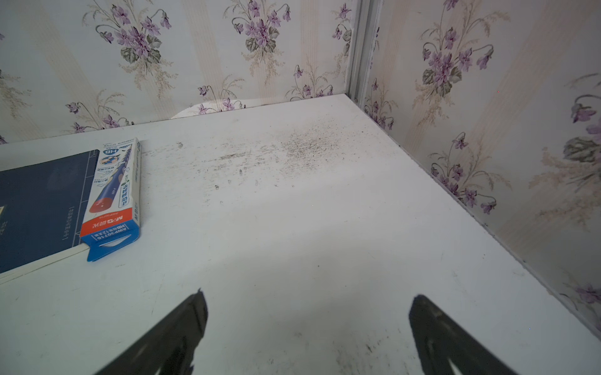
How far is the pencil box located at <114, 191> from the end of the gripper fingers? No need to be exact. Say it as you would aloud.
Thirty centimetres.

